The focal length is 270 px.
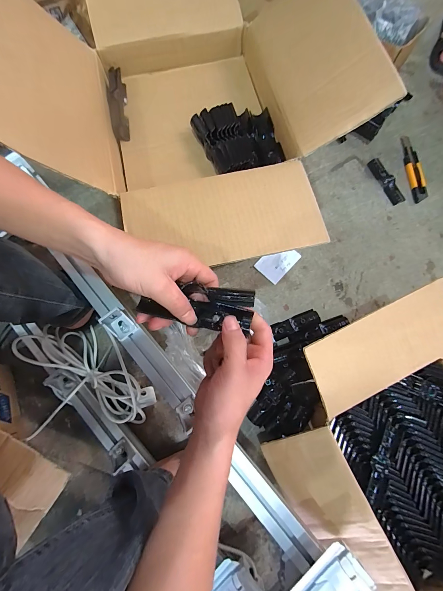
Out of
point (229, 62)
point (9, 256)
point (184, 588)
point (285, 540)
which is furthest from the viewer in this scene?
point (229, 62)

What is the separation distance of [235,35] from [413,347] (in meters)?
0.629

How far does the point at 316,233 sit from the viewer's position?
0.357 m

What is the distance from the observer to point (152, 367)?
453 mm

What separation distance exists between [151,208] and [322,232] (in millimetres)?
231

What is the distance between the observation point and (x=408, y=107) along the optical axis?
0.729m

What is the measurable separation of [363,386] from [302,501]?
0.221m

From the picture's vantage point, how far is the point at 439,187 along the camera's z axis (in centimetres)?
68.2

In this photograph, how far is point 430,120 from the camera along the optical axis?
0.723 m

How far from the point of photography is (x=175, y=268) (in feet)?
0.901

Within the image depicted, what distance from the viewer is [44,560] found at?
0.708ft

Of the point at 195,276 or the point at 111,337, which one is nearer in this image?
the point at 195,276

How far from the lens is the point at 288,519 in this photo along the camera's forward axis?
15.68 inches

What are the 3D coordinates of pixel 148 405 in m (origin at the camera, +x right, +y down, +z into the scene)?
(-0.149, 0.227, 0.555)

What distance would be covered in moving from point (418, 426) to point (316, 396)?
0.183 m

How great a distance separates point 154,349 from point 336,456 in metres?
0.333

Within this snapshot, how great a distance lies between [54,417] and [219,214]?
52.6 cm

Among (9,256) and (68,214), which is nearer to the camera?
(68,214)

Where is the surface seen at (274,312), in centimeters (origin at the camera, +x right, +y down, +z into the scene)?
(12.0, 3.8, 61.4)

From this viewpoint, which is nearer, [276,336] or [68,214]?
[68,214]

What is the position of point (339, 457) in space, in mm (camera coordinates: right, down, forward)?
(181, 249, 415)

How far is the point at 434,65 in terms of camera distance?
0.760 metres

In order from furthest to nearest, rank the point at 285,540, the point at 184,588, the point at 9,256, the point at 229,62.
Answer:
the point at 229,62 → the point at 285,540 → the point at 9,256 → the point at 184,588
